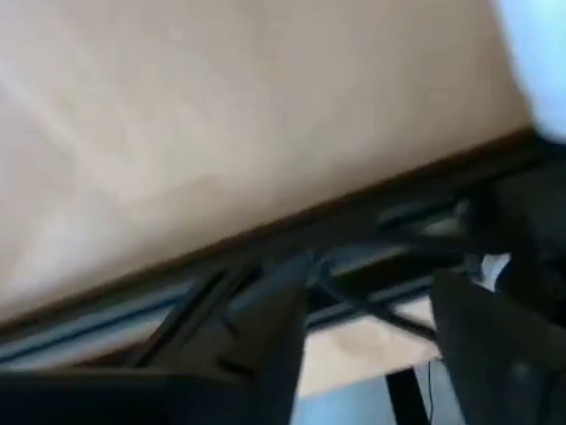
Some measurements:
Depth to point (174, 53), please. Write numbers in words.
Sixteen centimetres
Point (240, 141) is how far from the camera? Write numbers in words.
Eighteen centimetres
Which object has the greater depth, point (396, 246) or point (82, 261)?
Point (82, 261)
Between point (82, 261) and point (240, 141), what's the distance? Write numbers in words.
Eleven centimetres
